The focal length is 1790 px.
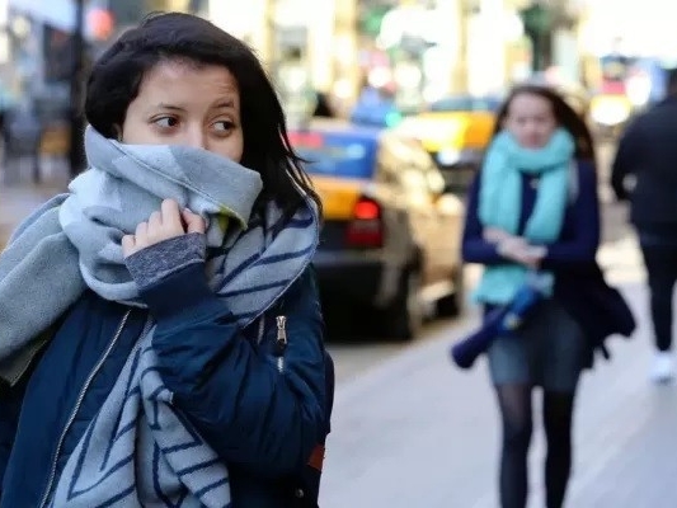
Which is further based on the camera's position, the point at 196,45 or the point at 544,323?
the point at 544,323

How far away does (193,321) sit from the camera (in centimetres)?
233

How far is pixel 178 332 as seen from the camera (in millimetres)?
2323

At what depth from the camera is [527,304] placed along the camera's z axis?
615 centimetres

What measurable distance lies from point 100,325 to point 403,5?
57138mm

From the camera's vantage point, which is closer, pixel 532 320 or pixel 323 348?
pixel 323 348

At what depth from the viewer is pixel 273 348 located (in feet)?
7.92

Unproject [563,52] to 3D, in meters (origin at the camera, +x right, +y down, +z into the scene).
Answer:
(9.51, -8.52, 75.76)

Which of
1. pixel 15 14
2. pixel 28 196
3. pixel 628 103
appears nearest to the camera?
pixel 28 196

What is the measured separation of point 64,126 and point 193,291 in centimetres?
3537

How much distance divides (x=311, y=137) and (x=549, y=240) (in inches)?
276

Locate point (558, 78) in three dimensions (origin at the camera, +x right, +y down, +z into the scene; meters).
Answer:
(7.02, -5.62, 57.21)

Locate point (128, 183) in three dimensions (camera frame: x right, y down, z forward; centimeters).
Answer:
(-28, -10, 243)

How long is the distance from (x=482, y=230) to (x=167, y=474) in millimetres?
4191

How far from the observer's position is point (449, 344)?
1331cm

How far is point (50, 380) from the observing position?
240 centimetres

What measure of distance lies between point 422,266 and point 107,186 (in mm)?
11155

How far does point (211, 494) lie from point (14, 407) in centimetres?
36

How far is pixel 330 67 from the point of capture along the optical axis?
180 feet

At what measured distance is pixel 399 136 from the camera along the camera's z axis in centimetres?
1421

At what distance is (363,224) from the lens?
12408mm

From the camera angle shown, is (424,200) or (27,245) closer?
(27,245)

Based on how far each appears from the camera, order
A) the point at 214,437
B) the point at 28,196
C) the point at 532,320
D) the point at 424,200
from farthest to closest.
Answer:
the point at 28,196, the point at 424,200, the point at 532,320, the point at 214,437
